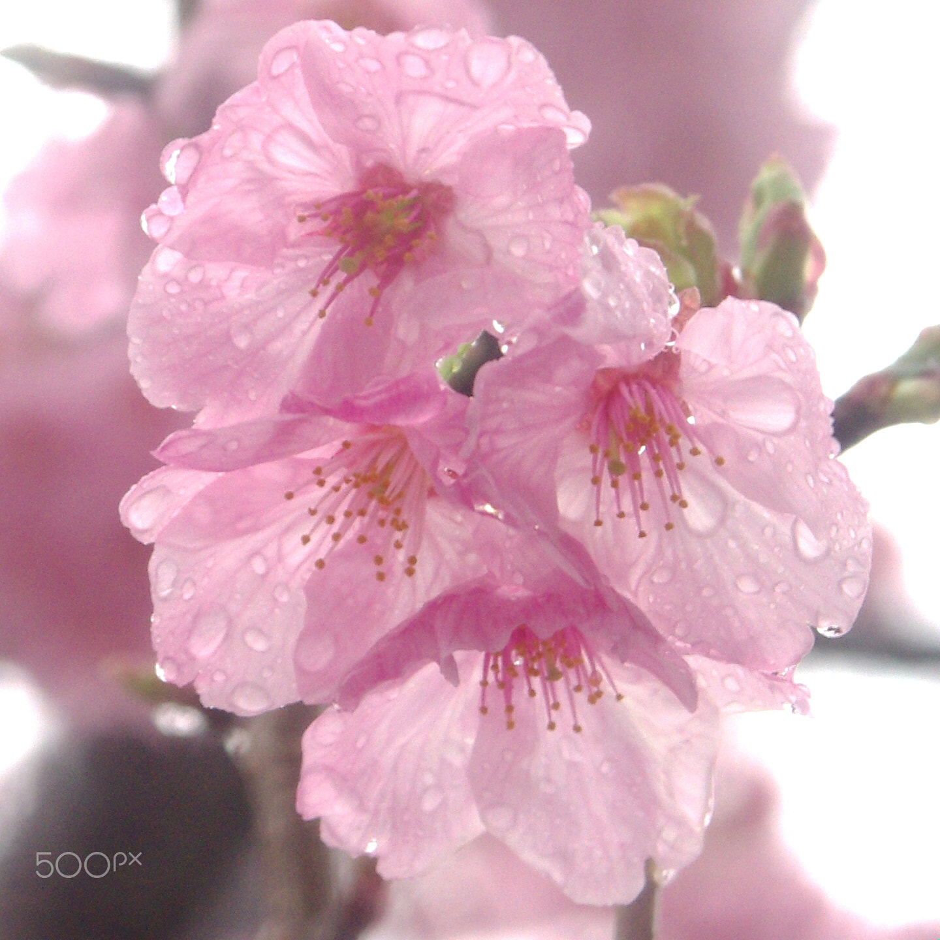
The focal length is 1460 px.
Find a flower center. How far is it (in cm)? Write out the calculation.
Position in the image: (639, 442)
Opposite edges: (638, 374), (643, 538)
Size in the image = √((643 − 638)² + (538 − 374)²) = 164 px
Actual size ≈ 1.0 cm
Distance = focal length × actual size / size in the image = 1460 × 1.0 / 164 = 8.9 cm
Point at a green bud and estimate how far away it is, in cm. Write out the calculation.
Position in the image: (779, 243)
Opposite edges: (771, 158), (801, 320)
Size in the image = √((801 − 771)² + (320 − 158)²) = 165 px
Actual size ≈ 1.2 cm
Distance = focal length × actual size / size in the image = 1460 × 1.2 / 165 = 10.6 cm
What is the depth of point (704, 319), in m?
0.088
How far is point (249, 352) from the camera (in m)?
0.088
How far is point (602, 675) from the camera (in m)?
0.100
